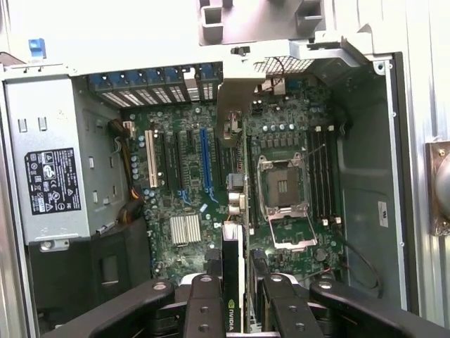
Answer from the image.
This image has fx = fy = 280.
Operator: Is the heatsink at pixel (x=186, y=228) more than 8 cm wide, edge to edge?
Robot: no
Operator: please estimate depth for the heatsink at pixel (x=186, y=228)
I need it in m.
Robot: 0.426 m.
